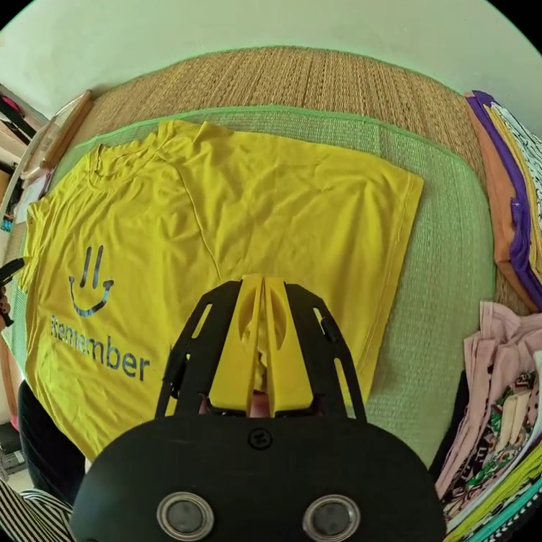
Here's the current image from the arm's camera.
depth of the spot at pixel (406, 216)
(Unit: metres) The camera is 0.229 metres from the spot at pixel (406, 216).
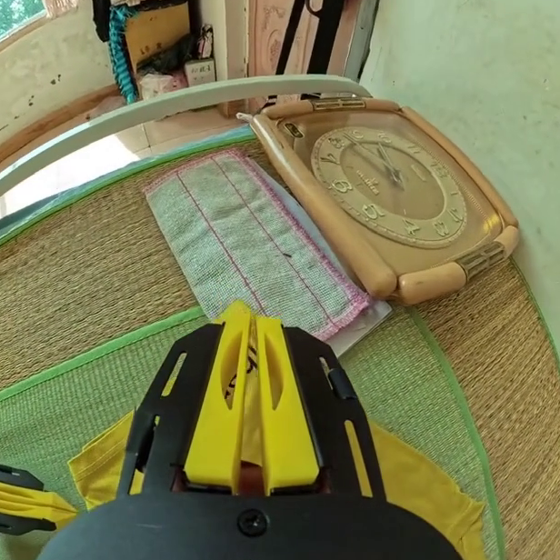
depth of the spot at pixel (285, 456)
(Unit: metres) The camera is 0.057 metres from the spot at pixel (285, 456).
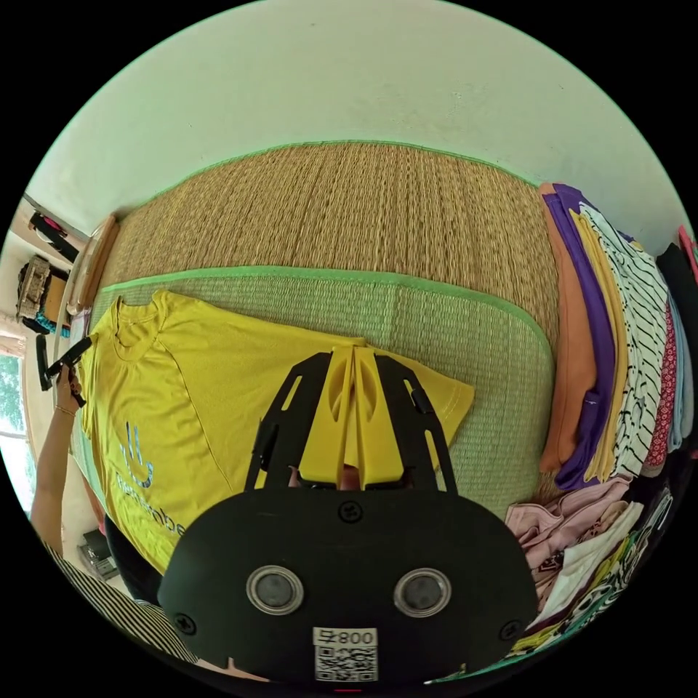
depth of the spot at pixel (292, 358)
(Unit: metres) The camera is 0.214 metres from the spot at pixel (292, 358).
